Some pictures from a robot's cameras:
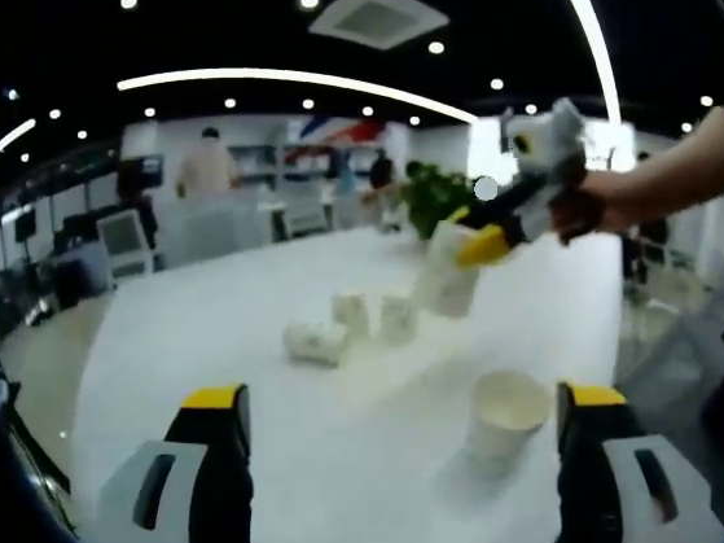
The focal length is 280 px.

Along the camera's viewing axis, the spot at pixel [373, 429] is 27.4 cm out.
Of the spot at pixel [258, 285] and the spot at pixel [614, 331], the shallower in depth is the spot at pixel [614, 331].
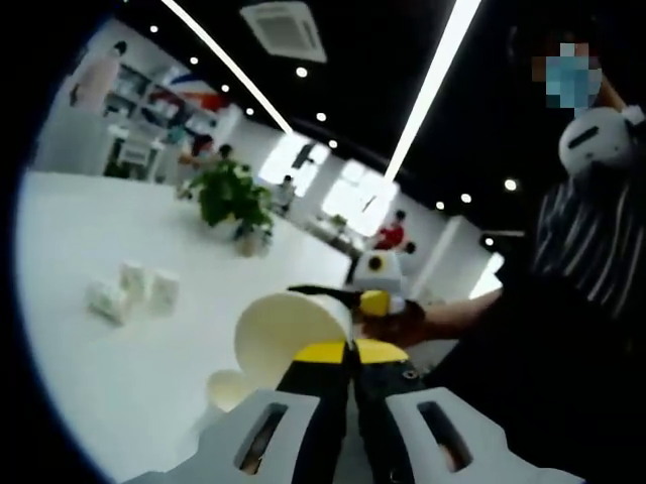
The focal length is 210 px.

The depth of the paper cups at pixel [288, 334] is 10.4 cm.
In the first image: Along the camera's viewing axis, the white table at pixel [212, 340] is 45.4 cm out.
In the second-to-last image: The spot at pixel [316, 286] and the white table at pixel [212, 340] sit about 30.4 cm from each other.
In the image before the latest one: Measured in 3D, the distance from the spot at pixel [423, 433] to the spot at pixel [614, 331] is 45.1 cm.
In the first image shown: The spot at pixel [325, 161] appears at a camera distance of 533.1 cm.
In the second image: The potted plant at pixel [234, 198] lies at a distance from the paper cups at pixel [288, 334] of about 72.6 cm.
